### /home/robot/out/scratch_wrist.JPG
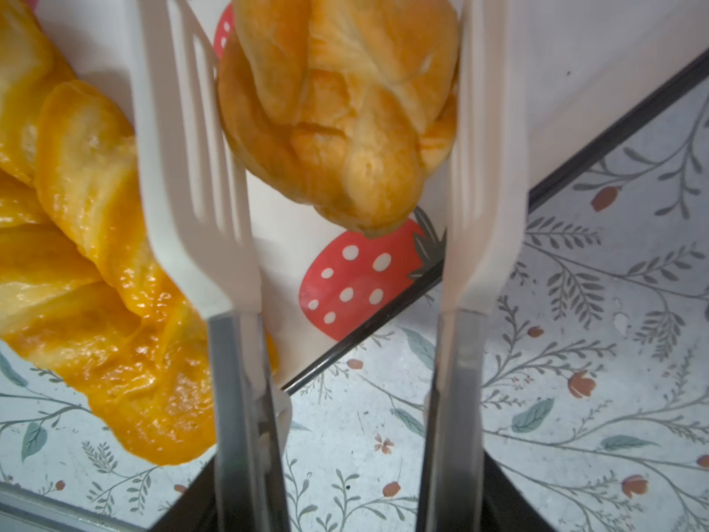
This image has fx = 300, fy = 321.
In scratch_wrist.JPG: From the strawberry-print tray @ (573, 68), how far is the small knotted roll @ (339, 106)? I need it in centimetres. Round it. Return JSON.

{"result_cm": 10}

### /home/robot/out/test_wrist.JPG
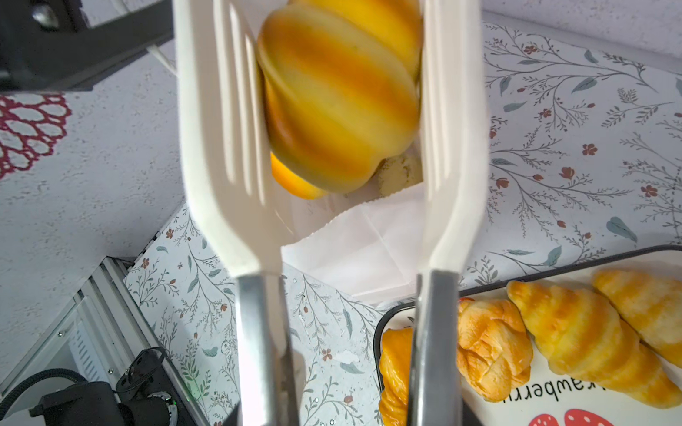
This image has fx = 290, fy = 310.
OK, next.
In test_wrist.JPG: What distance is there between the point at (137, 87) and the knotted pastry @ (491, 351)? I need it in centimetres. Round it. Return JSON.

{"result_cm": 61}

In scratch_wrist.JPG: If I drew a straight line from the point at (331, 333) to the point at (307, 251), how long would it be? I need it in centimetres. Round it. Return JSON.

{"result_cm": 4}

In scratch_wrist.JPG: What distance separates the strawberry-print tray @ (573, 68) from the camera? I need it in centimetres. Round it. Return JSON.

{"result_cm": 12}

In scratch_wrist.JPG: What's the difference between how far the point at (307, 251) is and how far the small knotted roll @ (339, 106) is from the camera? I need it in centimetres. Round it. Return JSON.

{"result_cm": 7}

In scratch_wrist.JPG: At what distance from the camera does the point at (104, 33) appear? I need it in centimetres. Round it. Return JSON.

{"result_cm": 13}

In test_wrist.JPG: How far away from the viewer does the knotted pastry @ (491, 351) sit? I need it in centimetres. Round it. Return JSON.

{"result_cm": 28}

